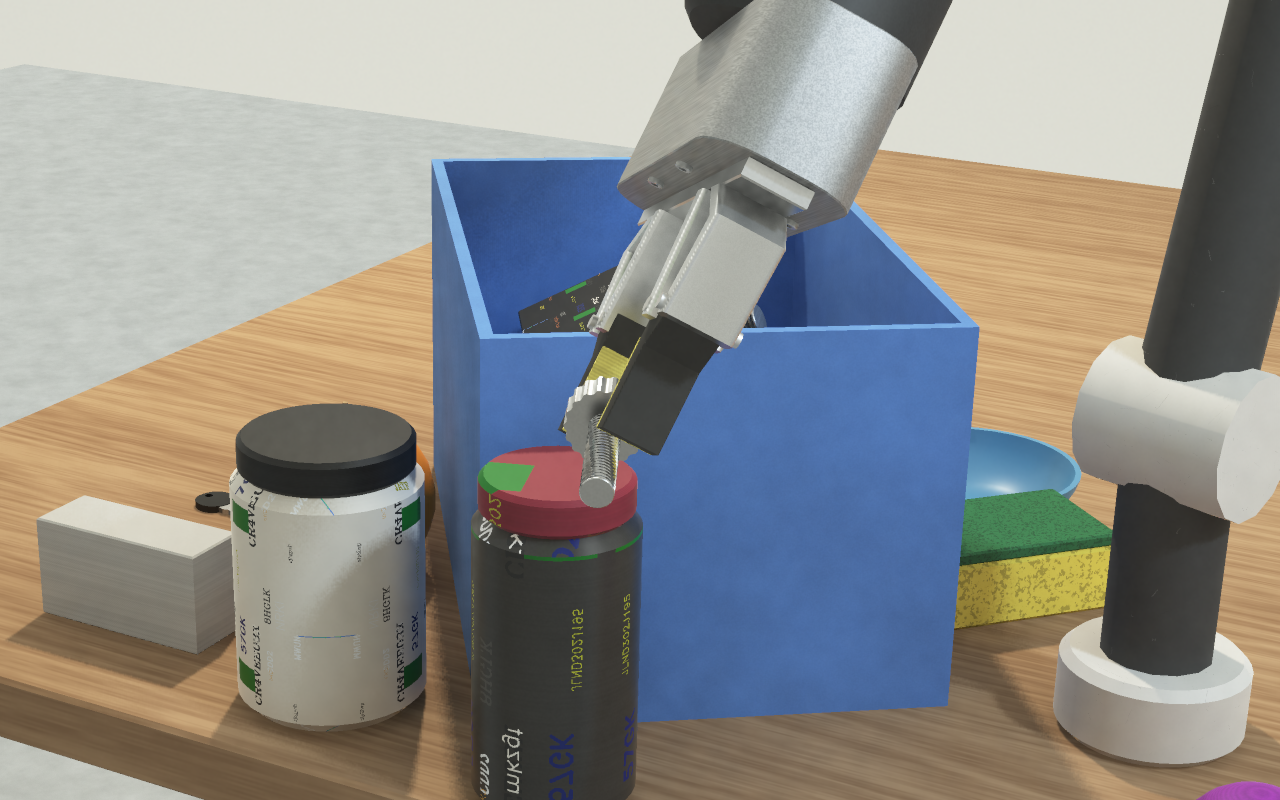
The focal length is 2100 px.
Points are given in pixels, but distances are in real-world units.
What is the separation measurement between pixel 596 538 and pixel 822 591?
145 mm

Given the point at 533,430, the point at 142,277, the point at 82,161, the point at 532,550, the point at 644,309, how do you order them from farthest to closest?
the point at 82,161 → the point at 142,277 → the point at 533,430 → the point at 532,550 → the point at 644,309

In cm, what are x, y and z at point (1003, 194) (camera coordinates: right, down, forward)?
(30.3, -17.1, 175.2)

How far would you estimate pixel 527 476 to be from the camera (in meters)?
0.772

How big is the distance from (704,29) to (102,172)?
5.162 meters

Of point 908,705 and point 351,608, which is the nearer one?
point 351,608

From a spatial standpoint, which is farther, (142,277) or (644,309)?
(142,277)

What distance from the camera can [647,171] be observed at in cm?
61.0

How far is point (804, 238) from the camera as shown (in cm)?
110.7

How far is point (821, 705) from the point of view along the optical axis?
2.912ft

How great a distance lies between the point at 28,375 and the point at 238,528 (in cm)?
333.8

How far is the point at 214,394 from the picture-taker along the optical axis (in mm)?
1241

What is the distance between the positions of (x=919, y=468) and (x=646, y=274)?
10.58 inches

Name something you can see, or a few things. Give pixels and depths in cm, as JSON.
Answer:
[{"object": "block", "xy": [137, 573], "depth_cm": 92.5}, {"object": "jar", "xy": [554, 631], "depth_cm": 76.3}]

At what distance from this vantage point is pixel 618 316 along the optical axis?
0.621 meters

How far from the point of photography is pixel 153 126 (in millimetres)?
6080

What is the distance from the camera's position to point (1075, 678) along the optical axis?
86.1 cm

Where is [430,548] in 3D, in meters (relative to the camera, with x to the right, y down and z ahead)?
(-0.104, 0.073, 1.039)
